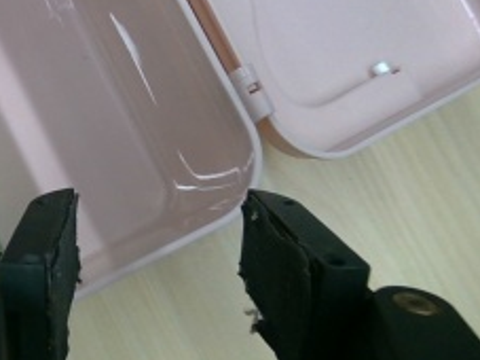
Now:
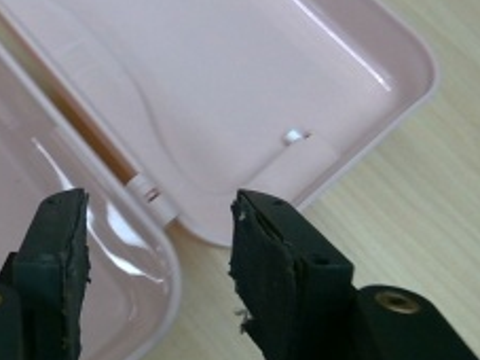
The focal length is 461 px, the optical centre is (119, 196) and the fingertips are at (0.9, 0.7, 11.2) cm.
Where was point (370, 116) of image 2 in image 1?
[461, 65]
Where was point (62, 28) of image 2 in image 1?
out of view
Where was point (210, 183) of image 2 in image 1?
[297, 94]
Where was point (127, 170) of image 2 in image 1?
[234, 60]
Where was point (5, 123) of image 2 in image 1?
out of view
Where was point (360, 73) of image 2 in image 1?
[461, 18]
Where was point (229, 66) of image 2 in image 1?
out of view
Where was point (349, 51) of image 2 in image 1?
out of view
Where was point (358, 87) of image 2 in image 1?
[455, 33]
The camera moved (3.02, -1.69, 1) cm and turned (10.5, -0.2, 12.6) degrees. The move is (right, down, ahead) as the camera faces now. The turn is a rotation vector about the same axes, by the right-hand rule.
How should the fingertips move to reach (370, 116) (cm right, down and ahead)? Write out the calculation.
In image 1: (461, 65)
Lens distortion: small
Without the rotation = (461, 65) rotated by (-10.5, 0.2, -12.6) degrees = (421, 84)
Parallax in x = 421 - 370 = 51 px
Pixels from centre = 421 - 119 = 302 px
Depth = (focal length * move right - pixels from centre * move ahead) / parallax = (461 * 3.02 - 302 * 1) / 51 = (1392.22 - 302) / 51 = 1090.22 / 51 = 21.4 cm
Right of the camera = (x - centre x) * depth / focal length = (370 - 119) * 21.4 / 461 = 11.7 cm
Down from the camera = (y - centre y) * depth / focal length = (116 - 196) * 21.4 / 461 = -3.7 cm
From the fingertips = (right, down, depth) - fingertips = (11.7, -3.7, 21.4) - (0.9, 0.7, 11.2) = (10.8, -4.4, 10.2) cm
Is that point where the fingertips would close? no
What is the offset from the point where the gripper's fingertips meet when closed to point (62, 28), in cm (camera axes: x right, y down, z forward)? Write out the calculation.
In image 1: out of view, so can't triangulate
Estimated depth ≈ 20.3 cm
Right of the camera = (x - centre x) * depth / focal length = (62 - 119) * 20.3 / 461 = -2.5 cm
Down from the camera = (y - centre y) * depth / focal length = (28 - 196) * 20.3 / 461 = -7.4 cm
From the fingertips = (right, down, depth) - fingertips = (-2.5, -7.4, 20.3) - (0.9, 0.7, 11.2) = (-3.4, -8.1, 9.1) cm
Is that point where the fingertips would close? no
